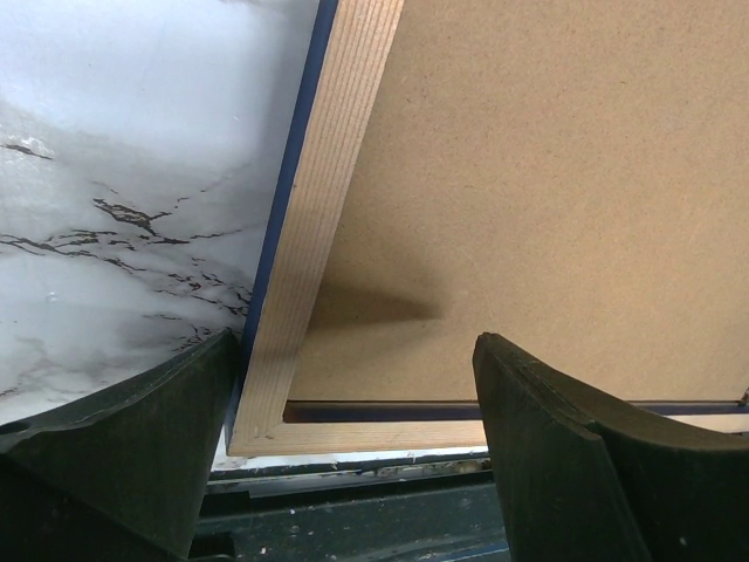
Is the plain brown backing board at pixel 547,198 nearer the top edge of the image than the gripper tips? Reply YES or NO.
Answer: YES
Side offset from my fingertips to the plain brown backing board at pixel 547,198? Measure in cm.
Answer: right by 6.6 centimetres
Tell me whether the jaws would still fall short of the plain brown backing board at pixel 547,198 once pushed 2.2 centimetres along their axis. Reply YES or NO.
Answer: YES
